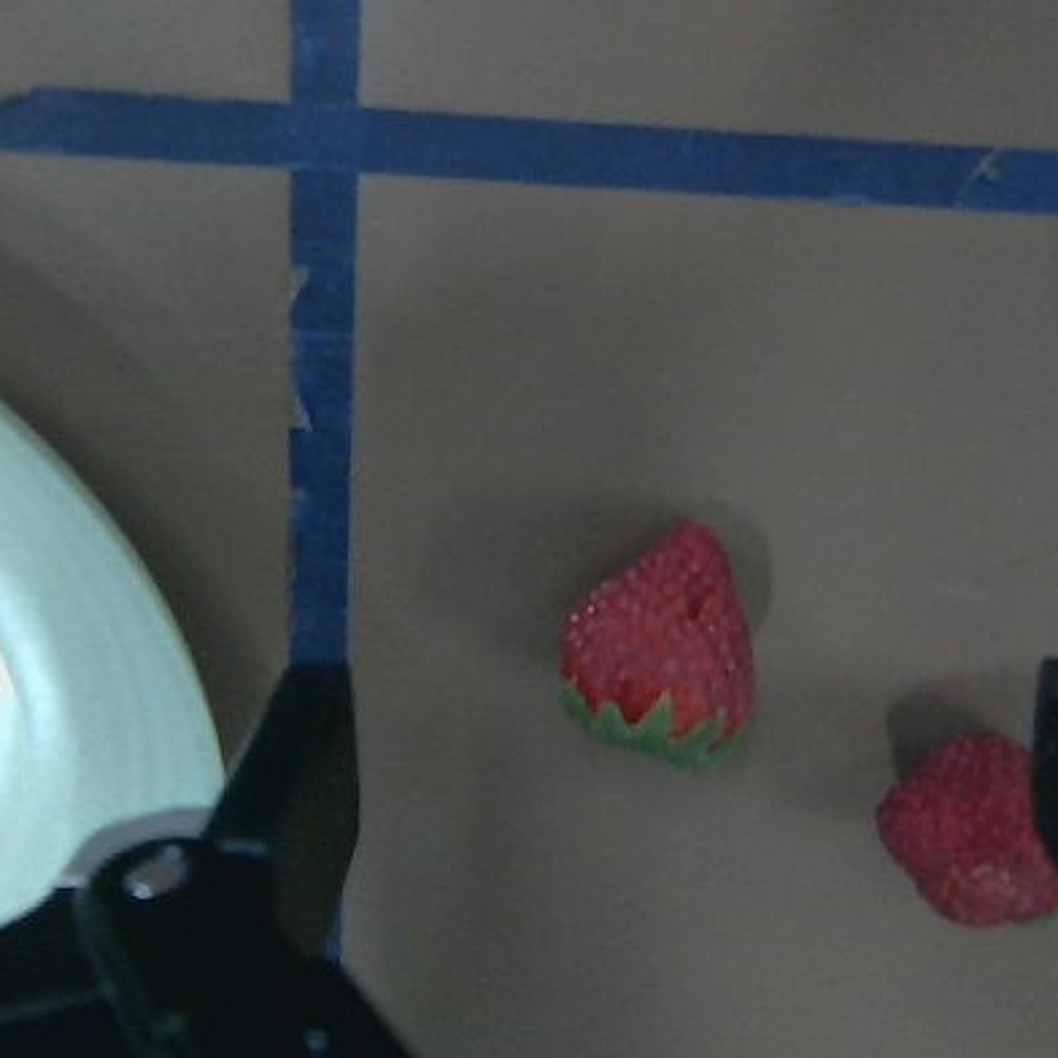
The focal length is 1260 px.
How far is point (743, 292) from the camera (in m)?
0.197
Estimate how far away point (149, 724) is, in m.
0.201
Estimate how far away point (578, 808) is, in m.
0.229
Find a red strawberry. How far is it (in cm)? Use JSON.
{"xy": [654, 646], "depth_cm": 19.2}
